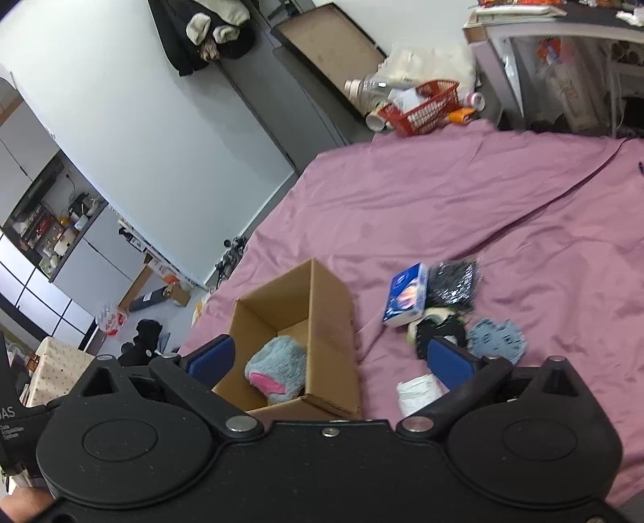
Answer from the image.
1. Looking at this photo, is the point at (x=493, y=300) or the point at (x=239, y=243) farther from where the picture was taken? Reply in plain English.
The farther one is the point at (x=239, y=243).
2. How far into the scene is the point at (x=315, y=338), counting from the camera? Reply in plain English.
Maybe 30.1 cm.
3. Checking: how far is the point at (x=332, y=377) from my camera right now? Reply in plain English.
About 28.6 cm from the camera.
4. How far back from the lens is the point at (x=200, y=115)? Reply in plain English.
Roughly 137.8 cm from the viewpoint.
